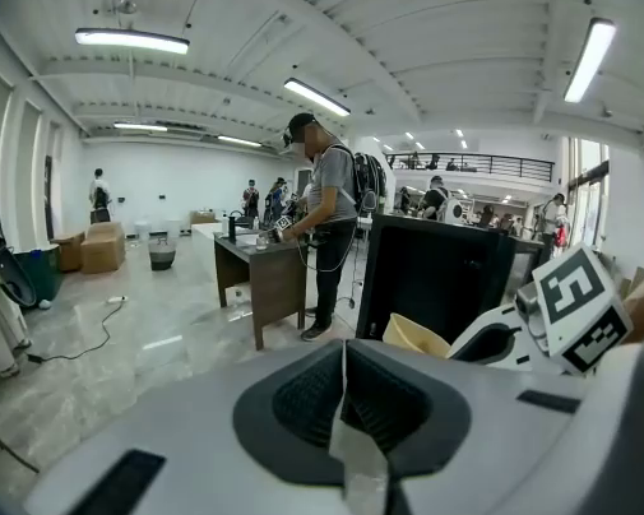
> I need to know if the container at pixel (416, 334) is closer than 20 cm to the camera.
No.
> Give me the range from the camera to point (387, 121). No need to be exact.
320 cm.
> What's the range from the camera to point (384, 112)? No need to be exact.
292 cm.
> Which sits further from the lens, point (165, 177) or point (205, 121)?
Point (165, 177).
